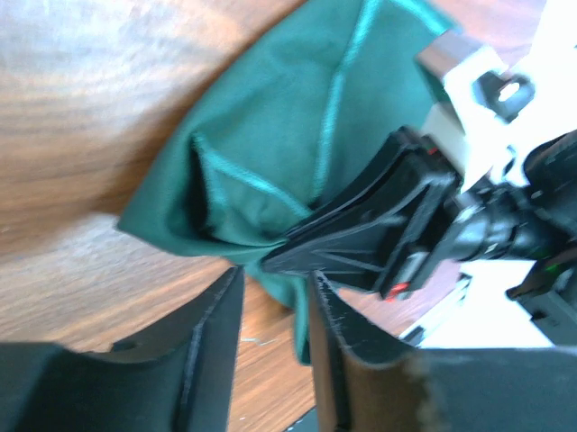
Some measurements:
point (227, 15) vs point (117, 67) depth delta (metres) = 0.025
point (373, 267) vs point (107, 151) depth delta (metres) = 0.072
point (91, 319) vs point (11, 266) depth delta (metres) = 0.034
